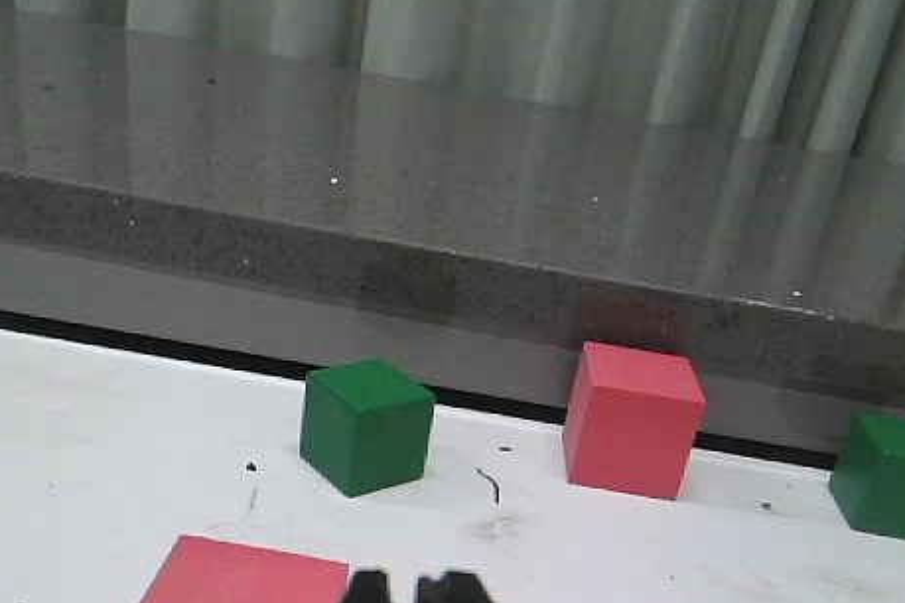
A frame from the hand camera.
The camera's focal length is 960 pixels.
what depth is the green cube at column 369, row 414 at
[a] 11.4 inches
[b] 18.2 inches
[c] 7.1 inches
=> [b] 18.2 inches
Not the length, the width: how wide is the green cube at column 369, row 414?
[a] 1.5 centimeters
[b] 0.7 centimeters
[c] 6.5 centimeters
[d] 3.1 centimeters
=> [c] 6.5 centimeters
